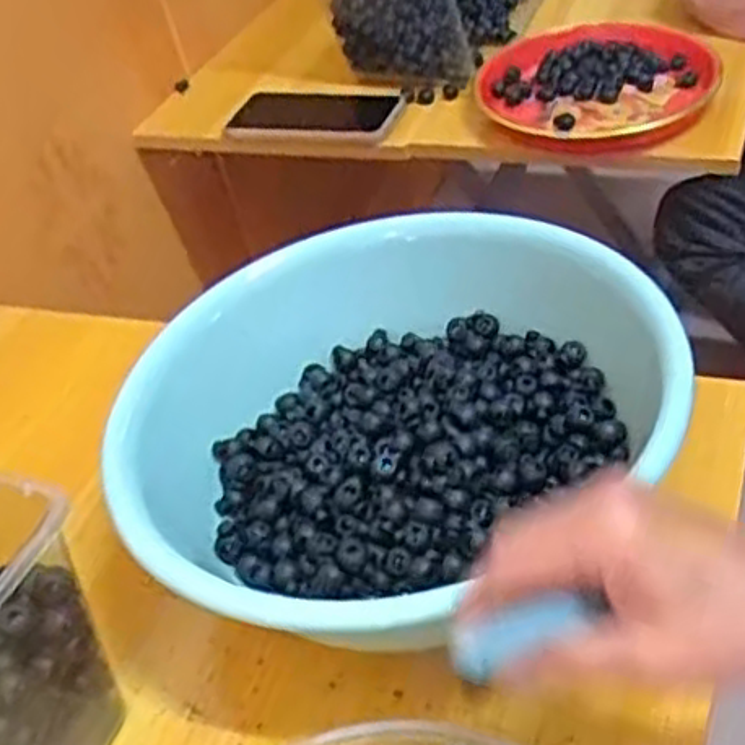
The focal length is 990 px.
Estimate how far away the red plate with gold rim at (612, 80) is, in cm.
91.1
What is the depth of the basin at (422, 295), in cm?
55.6
